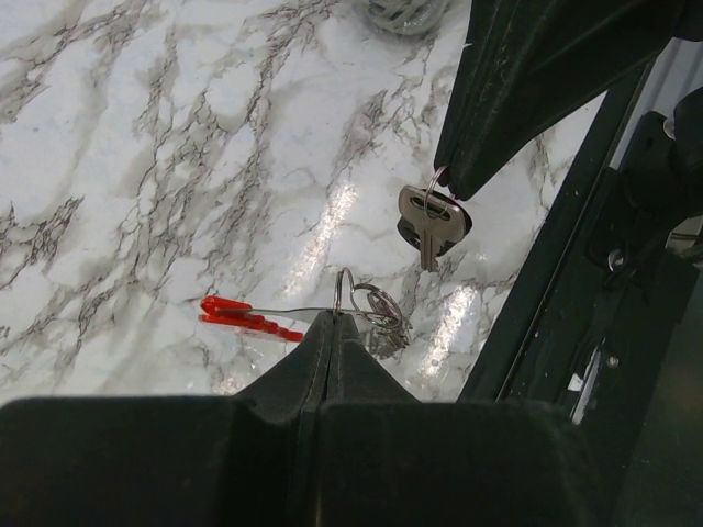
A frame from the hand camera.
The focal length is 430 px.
Measured from the camera, the spot at (359,461) is 3.1 centimeters away.
Measured from the camera, the spot at (109,197) is 38.3 centimeters away.
Measured from the camera, the spot at (322,282) is 38.7 centimeters away.
Measured from the camera, the spot at (115,430) is 3.2 centimeters away.
Measured from the camera, the spot at (664,209) is 41.1 centimeters away.
Measured from the camera, the spot at (557,48) is 11.2 centimeters away.
